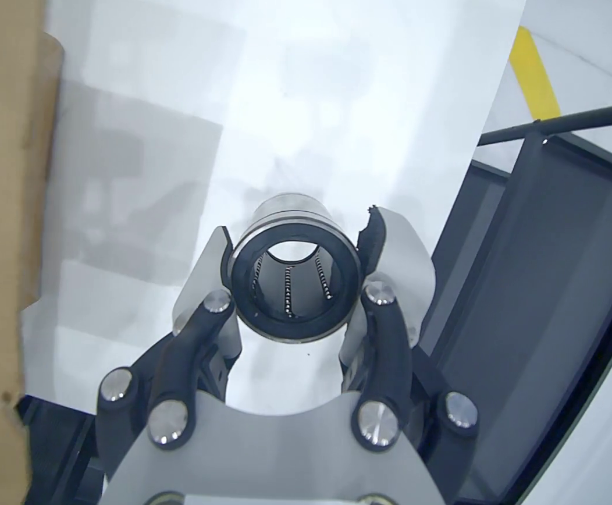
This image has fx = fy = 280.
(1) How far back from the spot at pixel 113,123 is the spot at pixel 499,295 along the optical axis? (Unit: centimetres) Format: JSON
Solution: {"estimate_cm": 31.3}
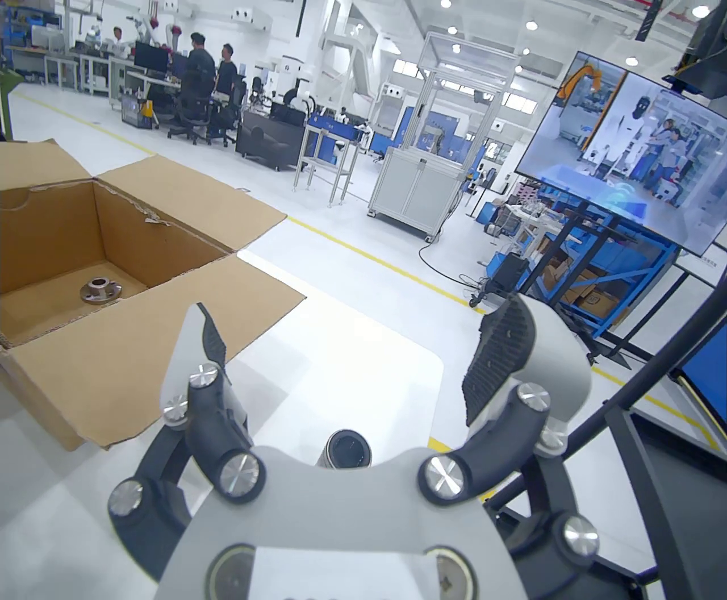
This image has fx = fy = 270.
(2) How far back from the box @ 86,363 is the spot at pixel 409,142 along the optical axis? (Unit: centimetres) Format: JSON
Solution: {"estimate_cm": 302.8}
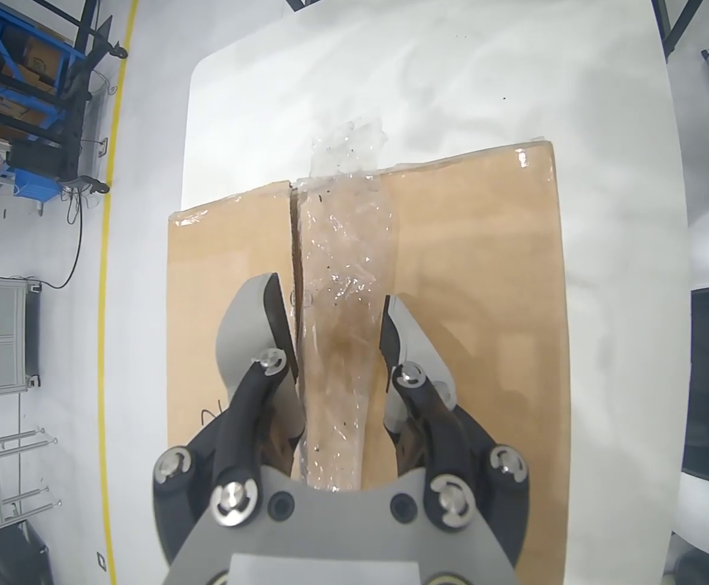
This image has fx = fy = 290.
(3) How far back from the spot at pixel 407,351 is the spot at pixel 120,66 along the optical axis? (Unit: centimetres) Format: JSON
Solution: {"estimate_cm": 173.4}
